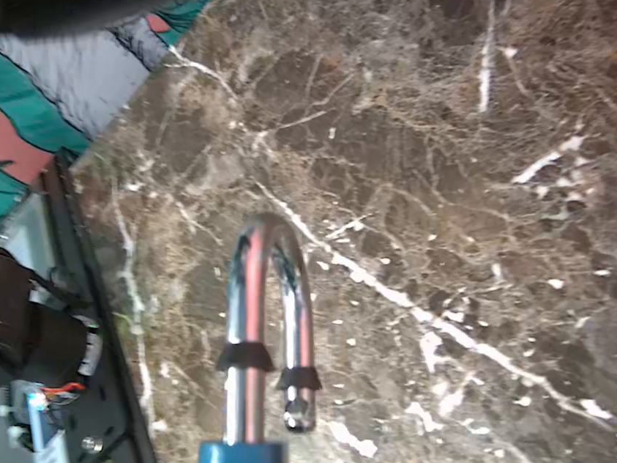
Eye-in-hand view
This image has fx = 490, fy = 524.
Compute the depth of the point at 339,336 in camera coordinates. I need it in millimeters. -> About 321 millimeters from the camera.
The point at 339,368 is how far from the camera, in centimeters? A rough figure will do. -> Looks like 31 centimeters.
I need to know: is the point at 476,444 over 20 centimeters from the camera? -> Yes
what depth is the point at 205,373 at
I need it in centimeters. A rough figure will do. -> Depth: 36 centimeters.
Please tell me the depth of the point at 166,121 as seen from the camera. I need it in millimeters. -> Looks like 527 millimeters.
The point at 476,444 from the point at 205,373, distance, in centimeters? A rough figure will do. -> Around 19 centimeters.
